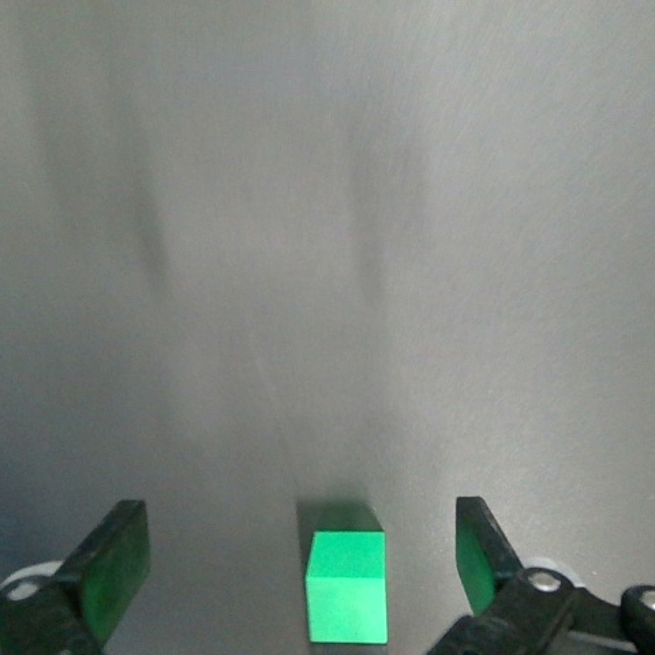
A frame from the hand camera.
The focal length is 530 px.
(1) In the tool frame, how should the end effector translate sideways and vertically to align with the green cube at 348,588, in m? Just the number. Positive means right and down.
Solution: 0.015, 0.053
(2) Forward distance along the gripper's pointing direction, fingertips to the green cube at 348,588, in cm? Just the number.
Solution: 5.8
